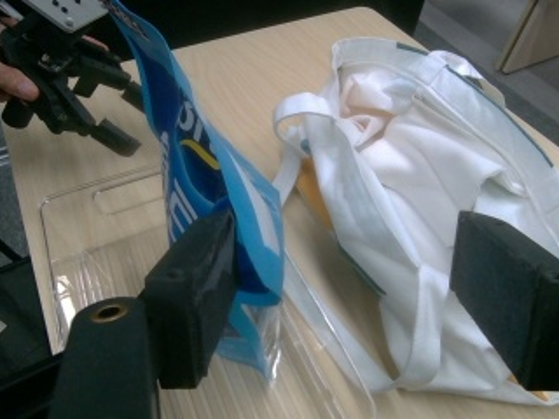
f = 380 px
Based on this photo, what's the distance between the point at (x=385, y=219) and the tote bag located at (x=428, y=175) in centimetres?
13.8
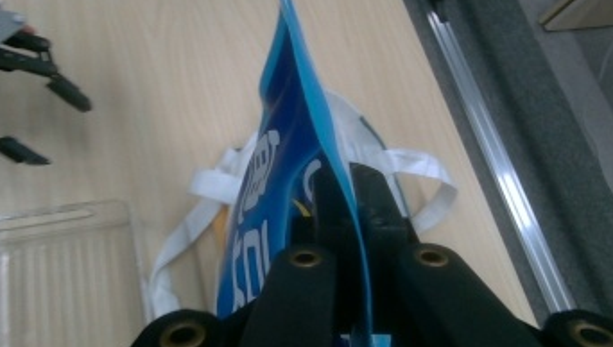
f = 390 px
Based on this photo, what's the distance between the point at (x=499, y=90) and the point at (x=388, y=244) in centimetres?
147.4
